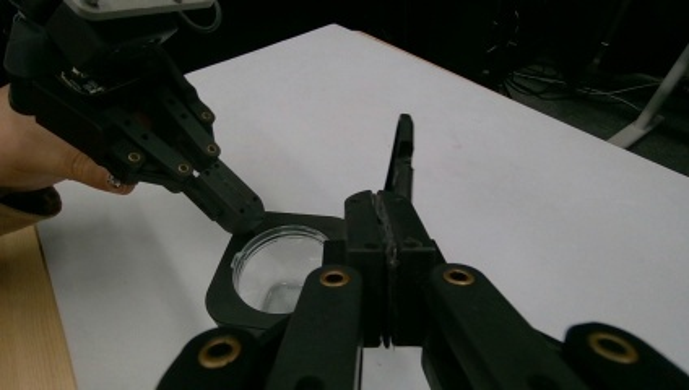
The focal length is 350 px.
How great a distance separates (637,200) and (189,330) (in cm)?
39.4

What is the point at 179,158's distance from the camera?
0.179 m

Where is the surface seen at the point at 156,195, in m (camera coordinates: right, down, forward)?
(-0.182, 0.001, 0.342)

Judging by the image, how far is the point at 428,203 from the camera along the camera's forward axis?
1.060ft

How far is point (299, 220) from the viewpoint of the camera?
212 millimetres

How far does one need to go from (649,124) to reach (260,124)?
164.8cm

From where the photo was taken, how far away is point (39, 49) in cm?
15.0

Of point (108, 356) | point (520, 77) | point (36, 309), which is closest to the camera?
point (108, 356)

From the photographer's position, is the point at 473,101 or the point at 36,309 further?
the point at 473,101

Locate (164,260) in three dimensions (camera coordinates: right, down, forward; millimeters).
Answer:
(-148, 55, 290)

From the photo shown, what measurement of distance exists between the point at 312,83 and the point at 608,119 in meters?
1.546

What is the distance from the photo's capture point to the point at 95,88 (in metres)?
0.161

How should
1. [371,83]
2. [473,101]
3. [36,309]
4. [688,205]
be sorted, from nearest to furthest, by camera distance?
1. [36,309]
2. [688,205]
3. [473,101]
4. [371,83]

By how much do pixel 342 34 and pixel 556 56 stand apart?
1.628 m

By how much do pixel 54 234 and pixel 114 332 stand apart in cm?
12.9

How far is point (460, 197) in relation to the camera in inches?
12.88

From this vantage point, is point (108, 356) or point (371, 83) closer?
point (108, 356)

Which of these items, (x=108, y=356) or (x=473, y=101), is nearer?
(x=108, y=356)

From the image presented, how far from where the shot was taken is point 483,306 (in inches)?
2.44

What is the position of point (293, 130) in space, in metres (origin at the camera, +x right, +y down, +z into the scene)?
(-0.058, -0.073, 0.407)

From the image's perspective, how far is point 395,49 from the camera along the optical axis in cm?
54.3

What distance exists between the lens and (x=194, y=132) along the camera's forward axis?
19.0cm

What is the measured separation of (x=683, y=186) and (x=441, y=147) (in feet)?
0.732
